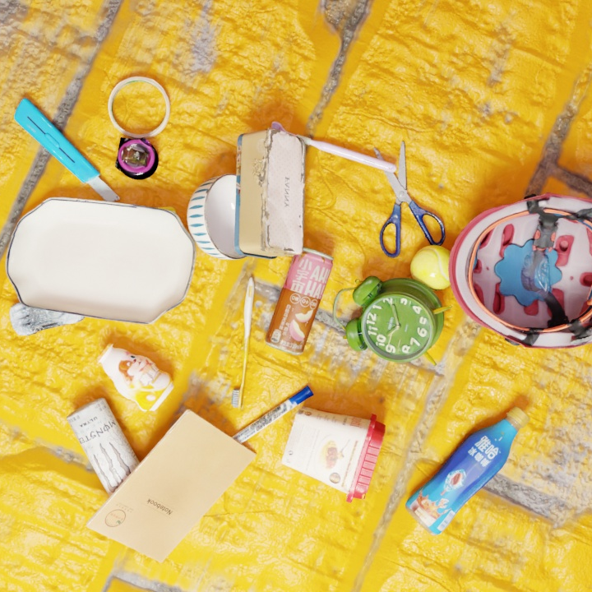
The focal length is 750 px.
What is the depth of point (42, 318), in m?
1.037
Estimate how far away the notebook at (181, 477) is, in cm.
104.9
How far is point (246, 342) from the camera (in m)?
1.074
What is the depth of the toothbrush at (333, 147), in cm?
107.5
